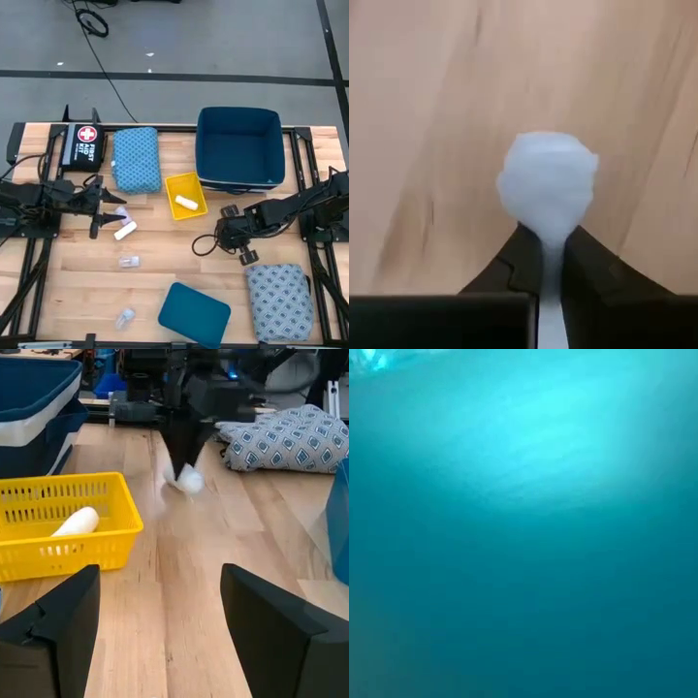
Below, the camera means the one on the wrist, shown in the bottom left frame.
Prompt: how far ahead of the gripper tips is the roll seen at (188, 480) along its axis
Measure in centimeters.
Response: 31.6 cm

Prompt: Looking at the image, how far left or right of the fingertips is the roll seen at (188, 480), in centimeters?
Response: right 6.7 cm

